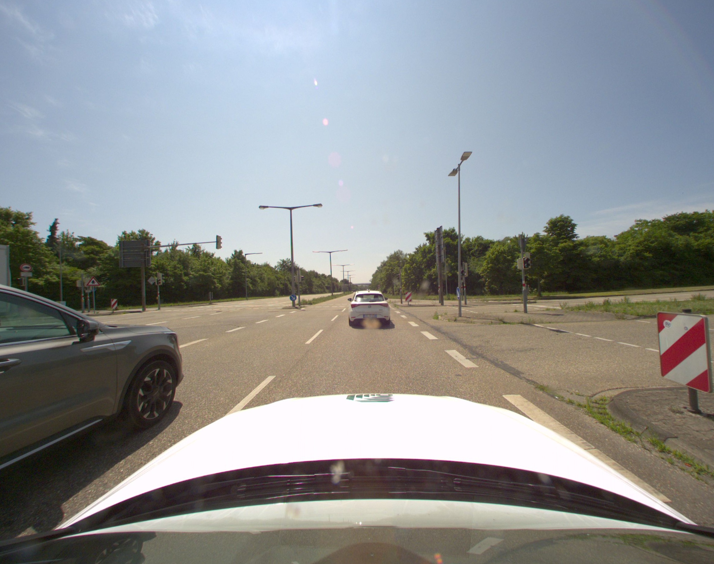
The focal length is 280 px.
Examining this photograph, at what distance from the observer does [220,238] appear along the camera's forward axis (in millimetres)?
25697

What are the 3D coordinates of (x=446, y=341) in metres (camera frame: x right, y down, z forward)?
(2.46, 1.61, 7.66)

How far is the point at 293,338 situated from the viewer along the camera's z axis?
8988 mm

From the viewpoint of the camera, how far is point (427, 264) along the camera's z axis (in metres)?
47.2

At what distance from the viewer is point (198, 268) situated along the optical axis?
159 ft

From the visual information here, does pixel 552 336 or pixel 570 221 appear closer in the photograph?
pixel 552 336

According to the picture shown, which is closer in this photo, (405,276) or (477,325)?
(477,325)

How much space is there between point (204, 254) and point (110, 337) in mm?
58931

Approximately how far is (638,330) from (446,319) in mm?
6308

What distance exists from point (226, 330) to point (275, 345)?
4.61 metres

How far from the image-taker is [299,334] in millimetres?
9741

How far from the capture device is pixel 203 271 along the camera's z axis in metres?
49.0

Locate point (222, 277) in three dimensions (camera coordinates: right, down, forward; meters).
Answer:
(-25.76, -0.77, 55.30)

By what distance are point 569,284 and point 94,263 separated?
6857 cm

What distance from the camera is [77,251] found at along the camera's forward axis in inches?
1629

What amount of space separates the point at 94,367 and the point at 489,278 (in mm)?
45723

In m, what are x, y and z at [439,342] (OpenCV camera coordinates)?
(2.20, 1.61, 7.52)

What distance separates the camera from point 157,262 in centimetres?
4285

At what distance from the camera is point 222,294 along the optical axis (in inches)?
2171

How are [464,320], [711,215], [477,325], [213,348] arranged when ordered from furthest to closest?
[711,215] > [464,320] > [477,325] > [213,348]

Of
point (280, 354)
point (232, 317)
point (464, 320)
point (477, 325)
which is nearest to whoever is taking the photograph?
point (280, 354)

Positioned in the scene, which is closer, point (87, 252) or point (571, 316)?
point (571, 316)

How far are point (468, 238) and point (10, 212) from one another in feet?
225
